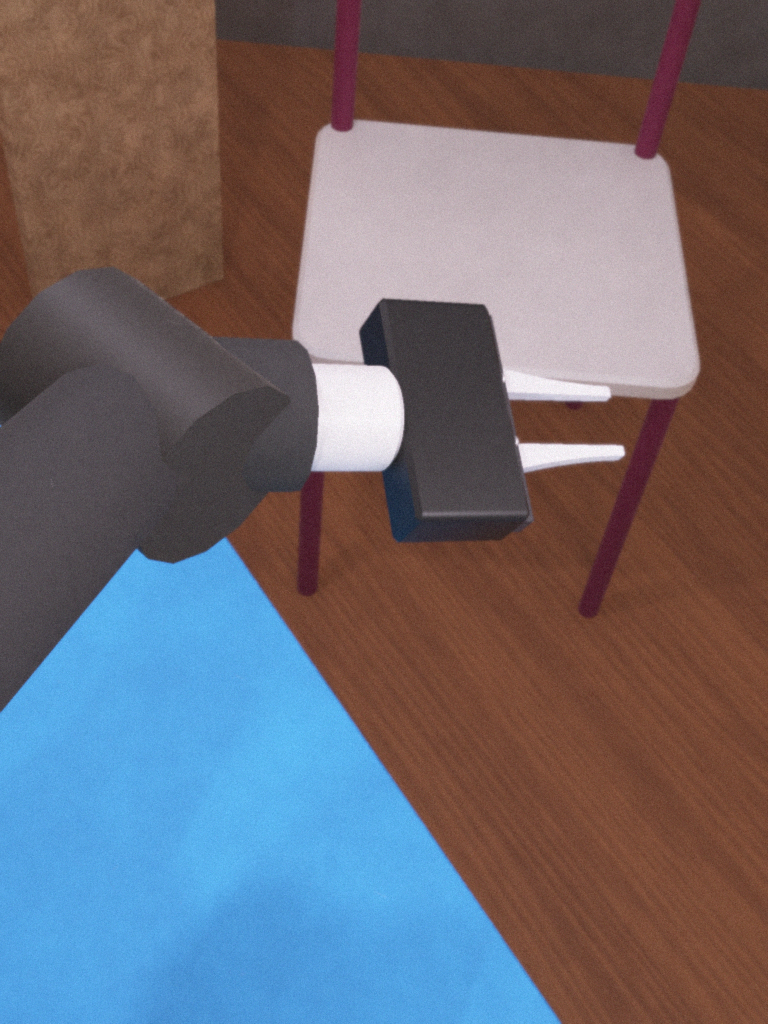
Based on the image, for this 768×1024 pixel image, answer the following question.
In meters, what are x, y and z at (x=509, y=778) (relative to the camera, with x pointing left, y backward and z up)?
(-0.153, -1.542, -0.326)

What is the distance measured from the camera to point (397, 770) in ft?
5.045

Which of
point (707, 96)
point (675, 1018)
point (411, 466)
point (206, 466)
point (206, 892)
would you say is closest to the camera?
point (206, 466)

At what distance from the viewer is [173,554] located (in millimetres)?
550

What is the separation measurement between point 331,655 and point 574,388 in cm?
102.6

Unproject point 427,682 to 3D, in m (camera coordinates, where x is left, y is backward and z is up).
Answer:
(-0.056, -1.617, -0.218)

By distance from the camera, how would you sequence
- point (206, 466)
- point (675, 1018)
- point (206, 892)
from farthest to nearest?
point (675, 1018) → point (206, 892) → point (206, 466)

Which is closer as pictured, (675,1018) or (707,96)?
(675,1018)

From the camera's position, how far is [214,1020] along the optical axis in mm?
705

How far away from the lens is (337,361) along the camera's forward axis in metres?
1.325

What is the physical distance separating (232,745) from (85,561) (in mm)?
390

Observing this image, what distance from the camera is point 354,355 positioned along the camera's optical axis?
1.323 metres

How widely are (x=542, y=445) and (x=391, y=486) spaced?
0.083 m

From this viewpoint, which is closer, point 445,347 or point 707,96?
point 445,347

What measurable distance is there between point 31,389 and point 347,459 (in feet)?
0.471

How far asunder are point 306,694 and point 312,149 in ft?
5.378

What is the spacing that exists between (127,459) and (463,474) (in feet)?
0.569

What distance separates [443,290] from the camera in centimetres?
139.3

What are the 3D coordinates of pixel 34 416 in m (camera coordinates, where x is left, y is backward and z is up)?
(0.132, -0.475, 0.036)

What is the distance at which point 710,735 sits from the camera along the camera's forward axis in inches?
63.01

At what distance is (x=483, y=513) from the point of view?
58.5 cm

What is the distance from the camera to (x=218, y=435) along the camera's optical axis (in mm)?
520

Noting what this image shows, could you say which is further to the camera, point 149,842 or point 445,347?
point 149,842
